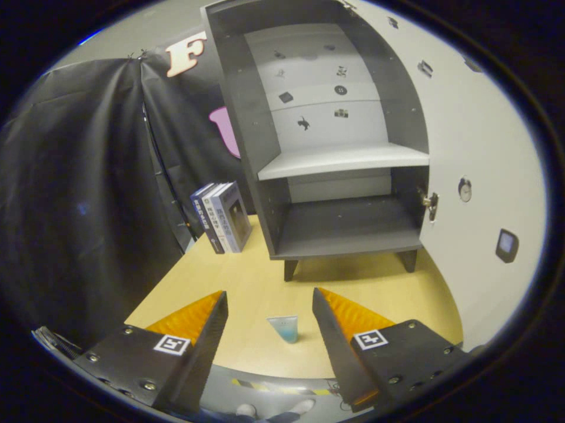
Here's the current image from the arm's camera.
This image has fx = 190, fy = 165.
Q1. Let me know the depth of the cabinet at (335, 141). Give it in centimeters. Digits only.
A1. 56.1

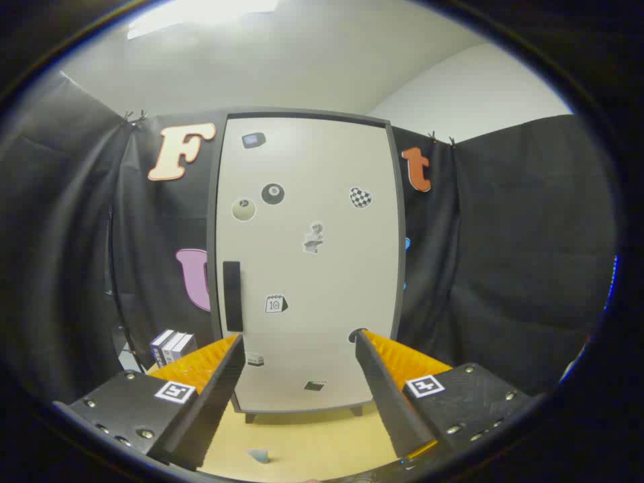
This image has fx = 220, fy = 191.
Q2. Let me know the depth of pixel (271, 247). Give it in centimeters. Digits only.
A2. 39.8

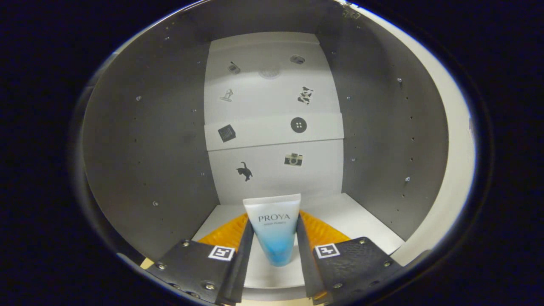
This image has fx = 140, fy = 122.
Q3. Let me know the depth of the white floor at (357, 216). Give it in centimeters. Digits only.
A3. 21.8

